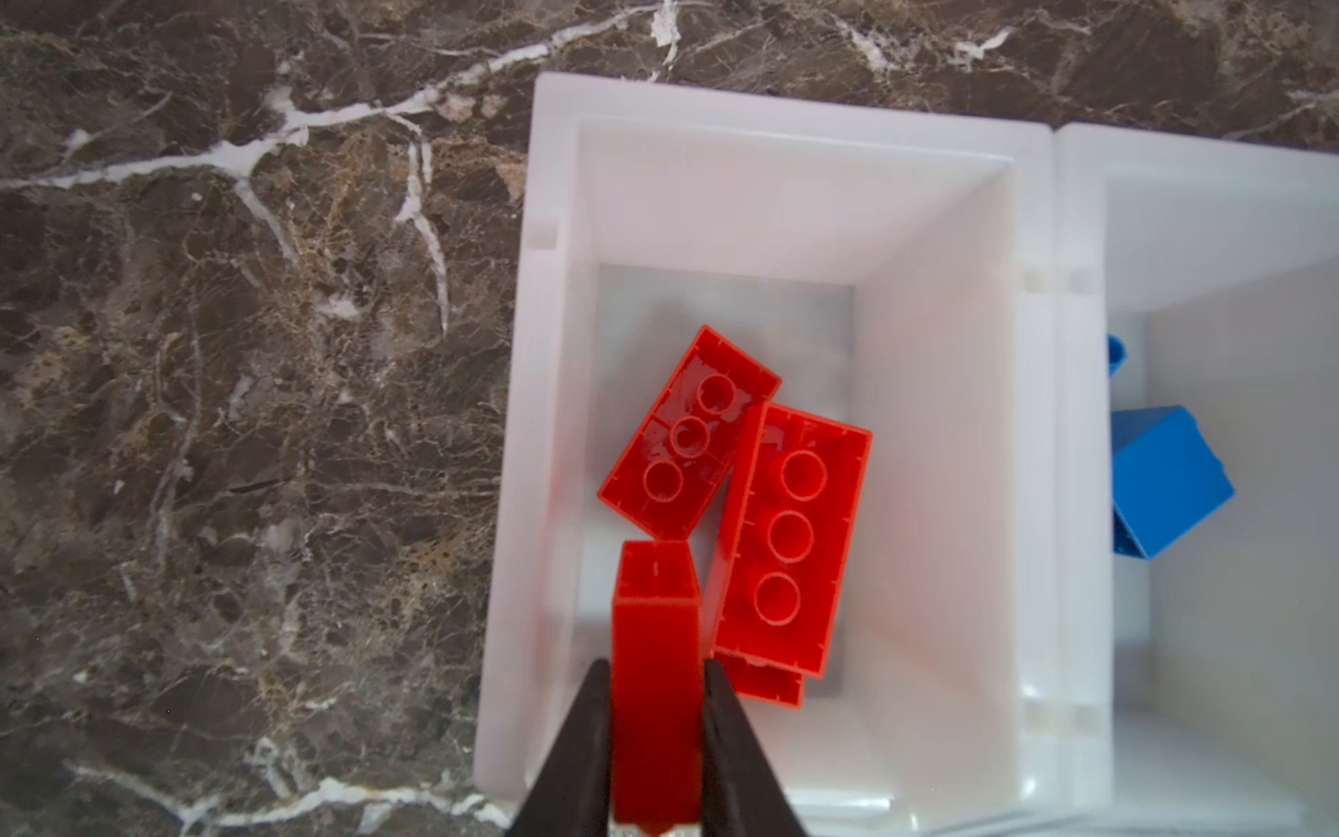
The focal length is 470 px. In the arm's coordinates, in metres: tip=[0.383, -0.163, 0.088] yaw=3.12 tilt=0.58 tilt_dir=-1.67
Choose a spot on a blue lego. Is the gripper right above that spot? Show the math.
Blue lego: at (1169, 480)
Where the gripper would land: (648, 689)
Error right in the image ≈ 0.168 m
Error up in the image ≈ 0.038 m
Image right, in the arm's axes = (cos(yaw), sin(yaw)) = (cos(3.12), sin(3.12)) = (-1.000, 0.022)
Image up, in the arm's axes = (-sin(yaw), cos(yaw)) = (-0.022, -1.000)
Move = error right · image right + error up · image up = 0.168 · (-1.000, 0.022) + 0.038 · (-0.022, -1.000) = (-0.169, -0.034) m
Goal = tip + move = (0.383, -0.163) + (-0.169, -0.034) = (0.214, -0.197) m
Distance to move = √((-0.169)² + (-0.034)²) = 0.172 m
Lined up (within 0.02 m)? 0.172 ≥ 0.02, so no
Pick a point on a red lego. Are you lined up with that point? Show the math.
Red lego: at (671, 469)
Where the gripper would land: (648, 689)
Error right in the image ≈ 0.010 m
Error up in the image ≈ 0.042 m
Image right, in the arm's axes = (cos(yaw), sin(yaw)) = (cos(3.12), sin(3.12)) = (-1.000, 0.022)
Image up, in the arm's axes = (-sin(yaw), cos(yaw)) = (-0.022, -1.000)
Move = error right · image right + error up · image up = 0.010 · (-1.000, 0.022) + 0.042 · (-0.022, -1.000) = (-0.011, -0.042) m
Goal = tip + move = (0.383, -0.163) + (-0.011, -0.042) = (0.372, -0.205) m
Distance to move = √((-0.011)² + (-0.042)²) = 0.043 m
Lined up (within 0.02 m)? 0.043 ≥ 0.02, so no
